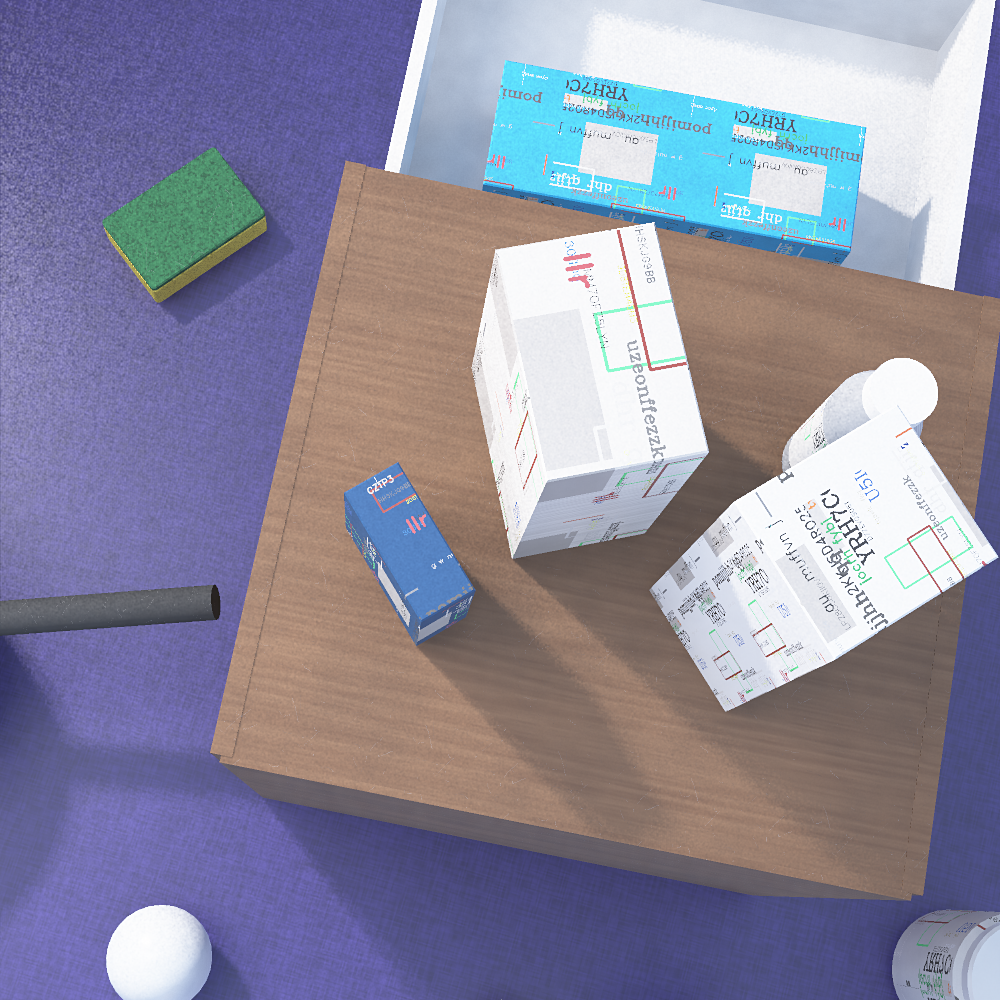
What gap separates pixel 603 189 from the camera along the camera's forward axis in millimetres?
964

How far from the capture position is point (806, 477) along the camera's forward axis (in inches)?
26.70

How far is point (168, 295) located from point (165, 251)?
0.119ft

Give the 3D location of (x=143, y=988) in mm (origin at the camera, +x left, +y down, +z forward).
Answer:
(223, 305, 1103)

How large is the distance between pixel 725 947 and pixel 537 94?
0.586 m

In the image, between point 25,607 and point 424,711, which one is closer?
point 424,711

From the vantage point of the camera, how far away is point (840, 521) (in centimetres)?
67.5

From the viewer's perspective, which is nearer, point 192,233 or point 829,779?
point 829,779

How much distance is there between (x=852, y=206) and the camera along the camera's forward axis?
973mm

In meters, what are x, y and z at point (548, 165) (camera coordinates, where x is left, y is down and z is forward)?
(-0.027, -0.183, 0.965)

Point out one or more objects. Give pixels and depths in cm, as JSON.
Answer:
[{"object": "box", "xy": [677, 161], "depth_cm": 97.1}]

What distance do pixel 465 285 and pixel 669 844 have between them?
298mm

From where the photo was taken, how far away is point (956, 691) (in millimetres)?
1244

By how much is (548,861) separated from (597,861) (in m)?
0.059

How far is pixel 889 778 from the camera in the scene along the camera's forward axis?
2.845 ft

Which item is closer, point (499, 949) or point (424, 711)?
point (424, 711)

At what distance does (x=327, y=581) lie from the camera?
2.846 feet

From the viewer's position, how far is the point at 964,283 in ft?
4.296
